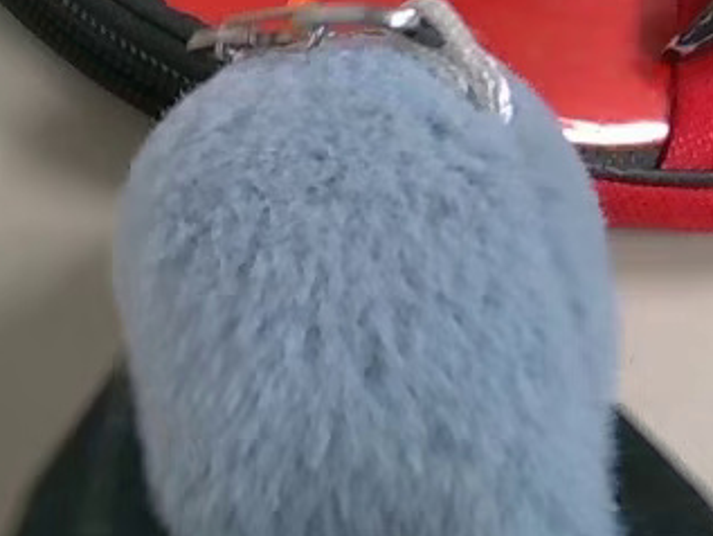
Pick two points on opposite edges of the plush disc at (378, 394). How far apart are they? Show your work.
Actual span ≈ 3.7 cm
Edge pixels: (138, 434), (615, 356)
Span in pixels = sqrt((615 - 138)^2 + (434 - 356)^2) = 483 px
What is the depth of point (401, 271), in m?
0.062
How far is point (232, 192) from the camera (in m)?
0.065
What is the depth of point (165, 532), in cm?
6.2
